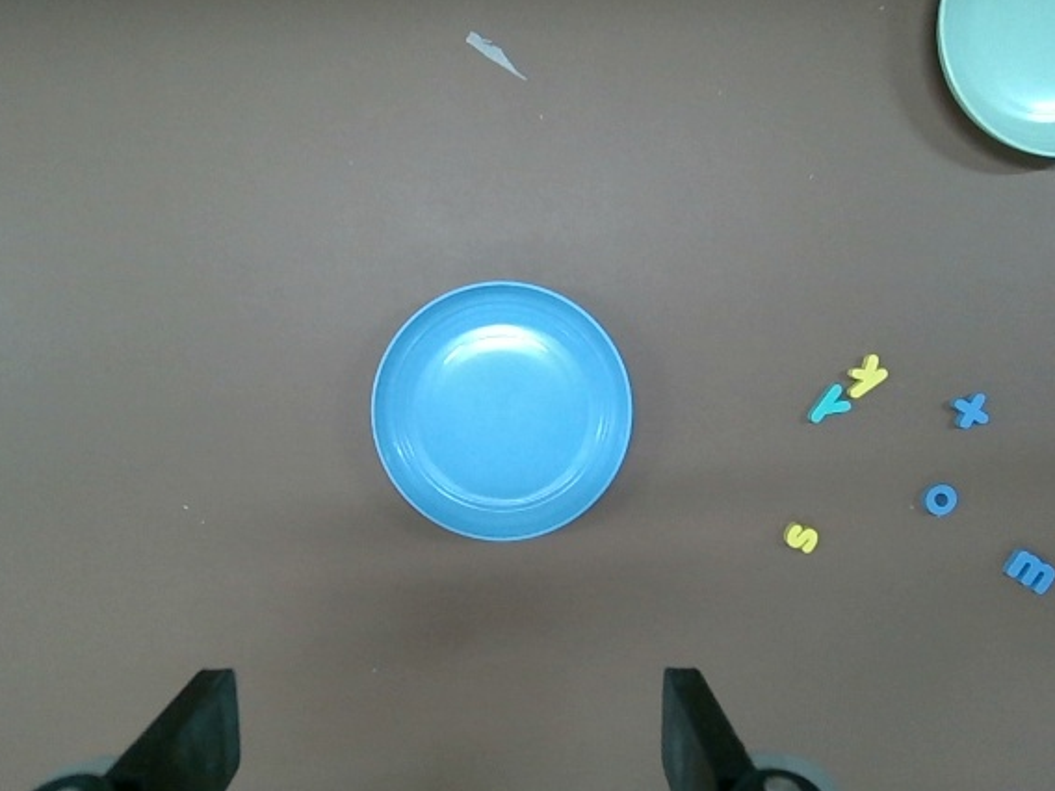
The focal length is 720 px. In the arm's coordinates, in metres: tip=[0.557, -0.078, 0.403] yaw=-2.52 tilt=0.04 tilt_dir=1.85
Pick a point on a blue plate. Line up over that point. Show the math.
Blue plate: pixel (502, 396)
Where the gripper would land: (492, 427)
Error right in the image ≈ 0.008 m
Error up in the image ≈ 0.024 m
Image right, in the arm's axes = (cos(yaw), sin(yaw)) = (cos(-2.52), sin(-2.52)) = (-0.813, -0.582)
Image up, in the arm's axes = (-sin(yaw), cos(yaw)) = (0.582, -0.813)
Move = error right × image right + error up × image up = 0.008 × (-0.813, -0.582) + 0.024 × (0.582, -0.813) = (0.007, -0.024) m
New position = tip + move = (0.557, -0.078) + (0.007, -0.024) = (0.564, -0.102) m
Length of the move = √(0.007² + (-0.024)²) = 0.025 m
Already lined up (within 0.02 m)? 0.025 ≥ 0.02, so no
